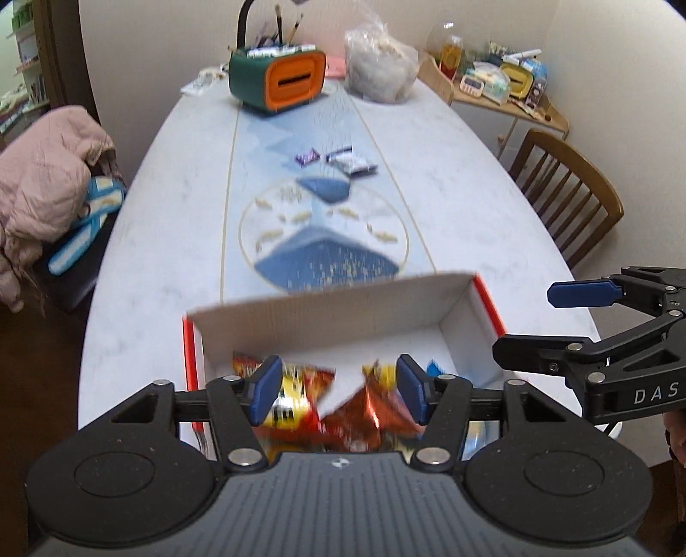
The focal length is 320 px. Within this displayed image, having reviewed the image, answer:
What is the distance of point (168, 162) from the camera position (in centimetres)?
52.2

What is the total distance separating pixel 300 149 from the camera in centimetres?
58.3

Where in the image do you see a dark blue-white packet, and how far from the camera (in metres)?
[352,161], 0.546 metres

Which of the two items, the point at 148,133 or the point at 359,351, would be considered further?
the point at 148,133

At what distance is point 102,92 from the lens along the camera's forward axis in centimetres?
82.1

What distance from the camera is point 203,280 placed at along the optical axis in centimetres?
38.9

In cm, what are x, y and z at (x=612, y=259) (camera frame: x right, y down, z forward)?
(98.8, -9.6, 84.5)

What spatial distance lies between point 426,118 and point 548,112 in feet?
2.42

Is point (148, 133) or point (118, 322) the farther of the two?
point (148, 133)

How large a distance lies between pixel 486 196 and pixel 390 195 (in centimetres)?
21.2

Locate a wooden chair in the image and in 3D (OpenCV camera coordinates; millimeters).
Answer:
(565, 188), at (831, -357, 925)

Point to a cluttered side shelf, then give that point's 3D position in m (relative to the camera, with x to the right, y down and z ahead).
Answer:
(506,86), at (0.584, -0.698, 0.849)

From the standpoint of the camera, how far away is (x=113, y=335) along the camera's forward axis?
324 millimetres

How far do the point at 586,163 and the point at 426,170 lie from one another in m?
0.72

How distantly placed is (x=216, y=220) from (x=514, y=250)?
49.3 cm

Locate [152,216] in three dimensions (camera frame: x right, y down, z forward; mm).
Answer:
(-295, -110, 439)

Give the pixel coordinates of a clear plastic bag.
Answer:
[380, 64]

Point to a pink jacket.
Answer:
[46,167]

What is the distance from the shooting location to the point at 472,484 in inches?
1.91

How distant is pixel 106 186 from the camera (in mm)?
837

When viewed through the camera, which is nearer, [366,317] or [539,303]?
[366,317]

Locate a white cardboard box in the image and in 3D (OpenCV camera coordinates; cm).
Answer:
[325,309], at (-1.2, 2.1, 29.3)

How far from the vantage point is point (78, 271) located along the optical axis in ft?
2.26
